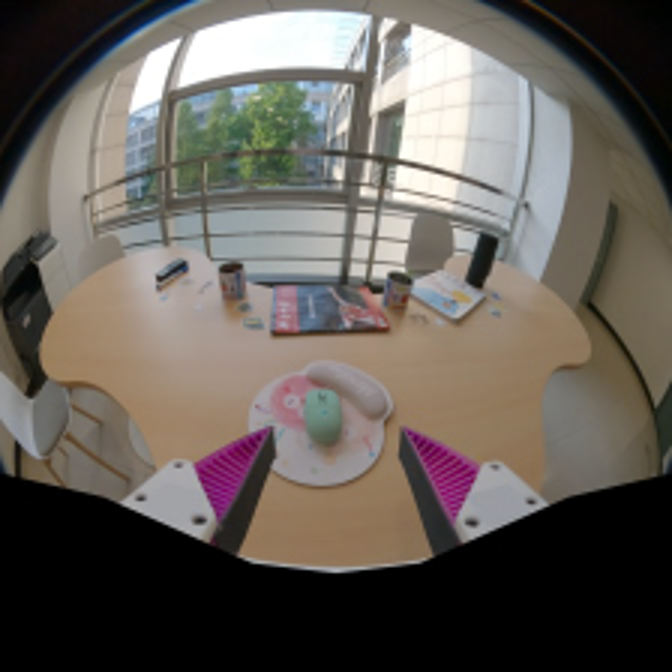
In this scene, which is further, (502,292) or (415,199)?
(415,199)

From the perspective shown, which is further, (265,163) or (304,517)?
(265,163)

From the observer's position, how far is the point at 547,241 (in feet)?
5.038

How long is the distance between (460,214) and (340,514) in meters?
2.326

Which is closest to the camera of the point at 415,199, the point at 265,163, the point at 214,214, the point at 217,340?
the point at 217,340

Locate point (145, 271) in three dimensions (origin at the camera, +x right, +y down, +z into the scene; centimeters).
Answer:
(-73.6, -24.5, 78.9)

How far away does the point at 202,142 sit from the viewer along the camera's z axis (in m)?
1.335

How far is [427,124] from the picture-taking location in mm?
1489

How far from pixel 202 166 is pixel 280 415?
1903 mm

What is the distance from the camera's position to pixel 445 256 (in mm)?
1589

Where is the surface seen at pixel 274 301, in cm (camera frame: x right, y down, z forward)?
(-16.1, -8.7, 66.8)

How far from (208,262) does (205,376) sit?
55.6cm

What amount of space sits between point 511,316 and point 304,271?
1.699 meters

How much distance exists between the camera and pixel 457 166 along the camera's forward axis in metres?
1.711

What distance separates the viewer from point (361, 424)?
0.417 m

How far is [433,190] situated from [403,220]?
0.362m

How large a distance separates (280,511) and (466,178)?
7.296 ft

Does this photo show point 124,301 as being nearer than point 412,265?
Yes

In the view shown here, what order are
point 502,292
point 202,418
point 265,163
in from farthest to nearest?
point 265,163 > point 502,292 > point 202,418

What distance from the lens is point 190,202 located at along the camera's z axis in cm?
164.1

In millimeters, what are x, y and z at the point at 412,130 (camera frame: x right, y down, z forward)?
(590, -1589, 1499)

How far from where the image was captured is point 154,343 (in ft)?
1.681

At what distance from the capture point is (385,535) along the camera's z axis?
0.909ft
